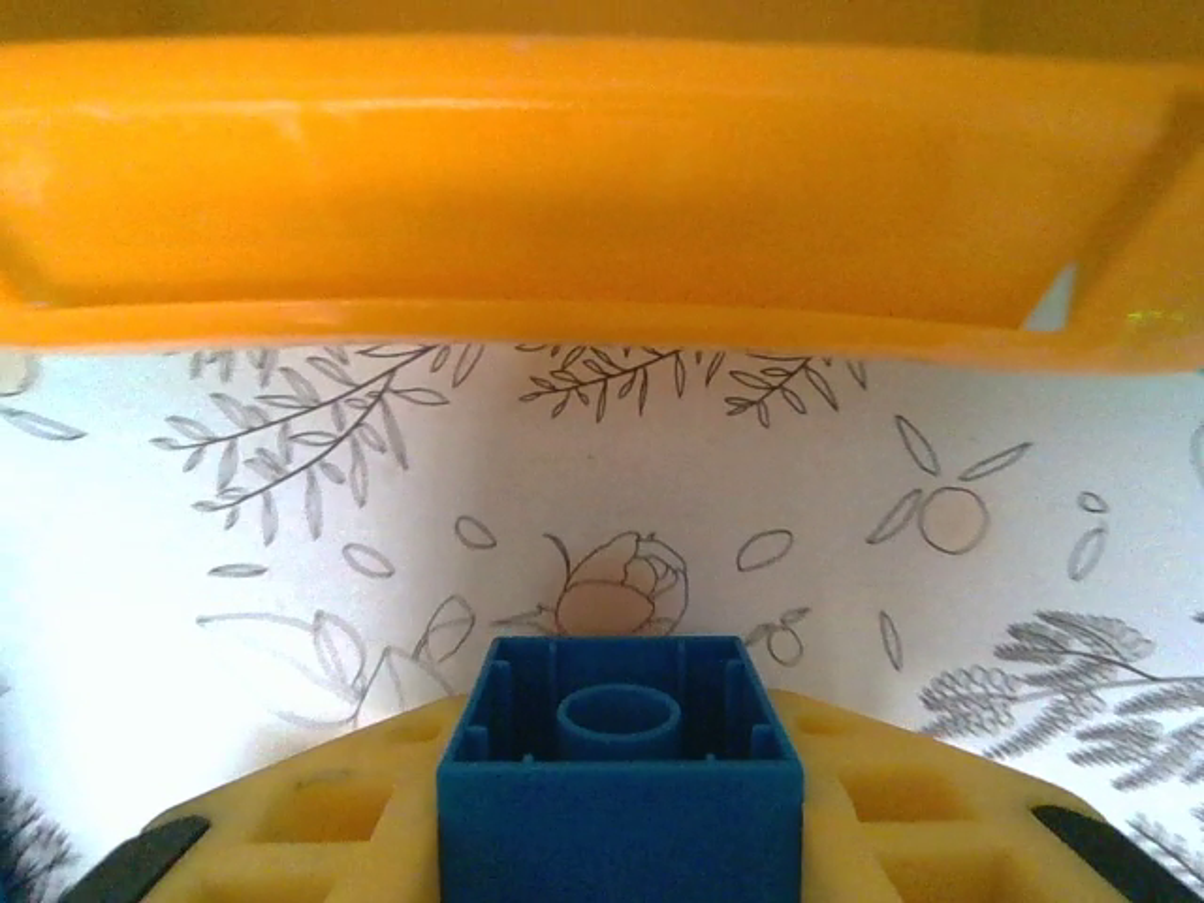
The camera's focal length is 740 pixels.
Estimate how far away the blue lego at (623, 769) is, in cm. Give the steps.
Actual span ~ 3.3 cm
Endpoints: (439, 769), (802, 769)
Span in pixels = 802 - 439 = 363 px
Depth = focal length * actual span / span in pixels = 740 * 3.3 / 363 = 6.7 cm
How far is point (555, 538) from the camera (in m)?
0.101
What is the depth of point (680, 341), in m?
0.067
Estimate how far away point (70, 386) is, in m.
0.101
